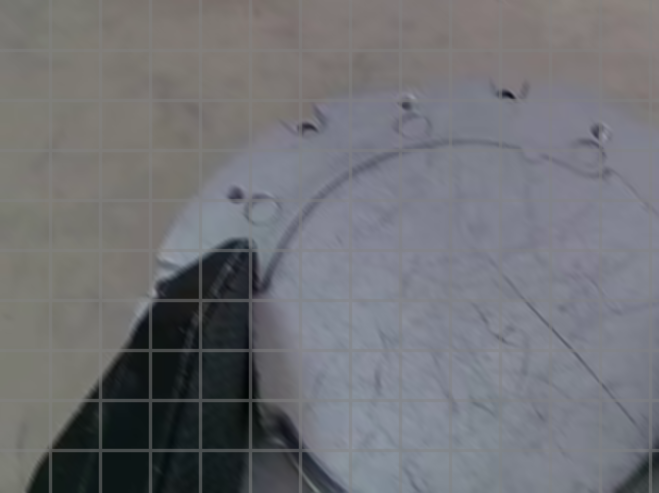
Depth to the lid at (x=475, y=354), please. It's 97 mm away.
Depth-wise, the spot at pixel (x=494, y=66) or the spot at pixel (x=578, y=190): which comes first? It's the spot at pixel (x=578, y=190).
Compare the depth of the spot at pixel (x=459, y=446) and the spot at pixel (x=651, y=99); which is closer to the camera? The spot at pixel (x=459, y=446) is closer to the camera.
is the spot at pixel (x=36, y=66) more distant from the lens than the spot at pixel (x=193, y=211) yes
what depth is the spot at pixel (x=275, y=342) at The spot at pixel (x=275, y=342) sits about 102 mm away.
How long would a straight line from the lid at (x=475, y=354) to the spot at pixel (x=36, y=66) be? My estimate is 125 mm.
